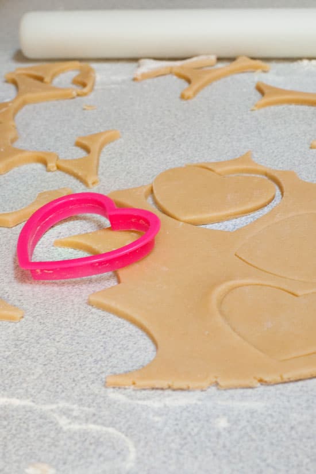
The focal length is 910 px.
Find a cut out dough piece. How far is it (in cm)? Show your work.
Pixel: (209, 195)
Endpoints: (154, 193), (273, 196)
Span in pixels = sqrt((273 - 154)**2 + (196 - 193)**2) = 119 px
Real span ~ 6.6 cm
Depth = focal length * real span / span in pixels = 910 * 6.6 / 119 = 50.5 cm
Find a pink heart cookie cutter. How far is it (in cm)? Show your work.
Pixel: (91, 261)
Endpoints: (16, 247), (159, 226)
Span in pixels = sqrt((159 - 16)**2 + (247 - 226)**2) = 145 px
Real span ~ 7.4 cm
Depth = focal length * real span / span in pixels = 910 * 7.4 / 145 = 46.4 cm
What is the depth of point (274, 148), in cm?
55.4
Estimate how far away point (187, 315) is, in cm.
42.9
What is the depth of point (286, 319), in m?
0.421
